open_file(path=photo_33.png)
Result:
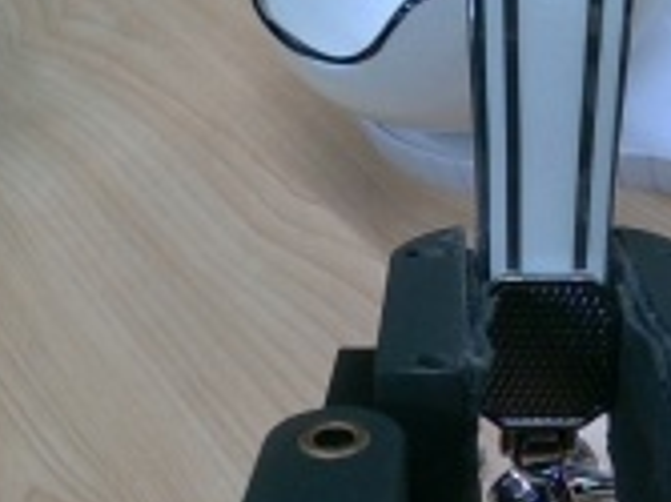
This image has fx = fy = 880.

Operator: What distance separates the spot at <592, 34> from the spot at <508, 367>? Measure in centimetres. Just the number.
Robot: 3.7
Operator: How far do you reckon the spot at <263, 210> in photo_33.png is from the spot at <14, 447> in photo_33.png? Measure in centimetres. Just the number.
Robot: 11.2
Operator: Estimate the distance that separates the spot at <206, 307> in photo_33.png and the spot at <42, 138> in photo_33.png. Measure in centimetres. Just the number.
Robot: 14.6
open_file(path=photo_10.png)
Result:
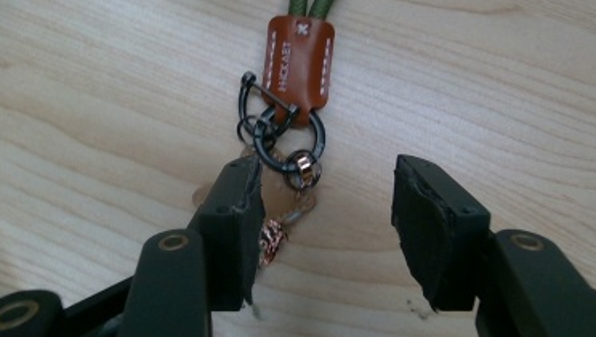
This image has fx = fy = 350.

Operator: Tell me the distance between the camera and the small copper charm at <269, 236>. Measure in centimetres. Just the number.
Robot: 13.8
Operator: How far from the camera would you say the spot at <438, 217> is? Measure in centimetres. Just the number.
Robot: 7.5
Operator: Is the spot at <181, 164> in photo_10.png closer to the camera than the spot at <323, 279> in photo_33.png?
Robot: Yes
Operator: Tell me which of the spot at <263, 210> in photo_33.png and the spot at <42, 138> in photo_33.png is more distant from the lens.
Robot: spot at <42, 138> in photo_33.png
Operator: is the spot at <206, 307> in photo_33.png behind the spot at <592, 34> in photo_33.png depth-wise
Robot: Yes
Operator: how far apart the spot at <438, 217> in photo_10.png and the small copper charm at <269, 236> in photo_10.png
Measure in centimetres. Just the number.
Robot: 7.7
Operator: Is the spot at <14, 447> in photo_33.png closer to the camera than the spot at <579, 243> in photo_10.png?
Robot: No
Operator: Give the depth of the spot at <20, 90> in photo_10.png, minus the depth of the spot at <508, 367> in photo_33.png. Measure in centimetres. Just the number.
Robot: 4.3
